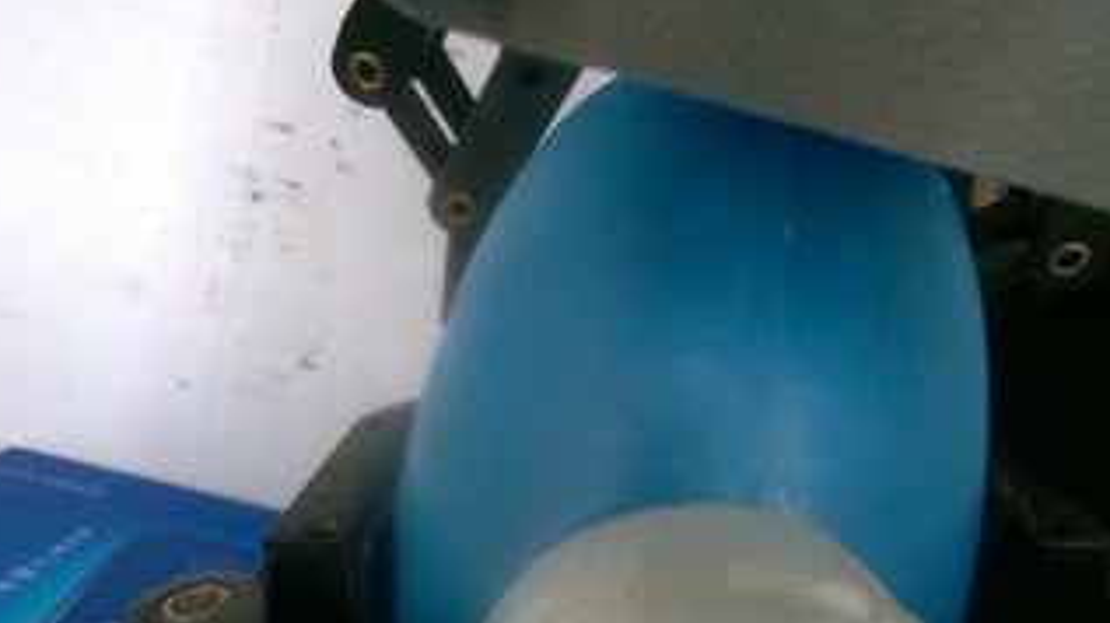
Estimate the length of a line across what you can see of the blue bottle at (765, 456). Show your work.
Physical size ~ 5.9 cm
Endpoints: (420, 413), (982, 483)
Size in pixels = sqrt((982 - 420)**2 + (483 - 413)**2) = 566 px
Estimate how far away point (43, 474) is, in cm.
34.0
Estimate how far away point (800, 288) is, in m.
0.07
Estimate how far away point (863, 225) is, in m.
0.07
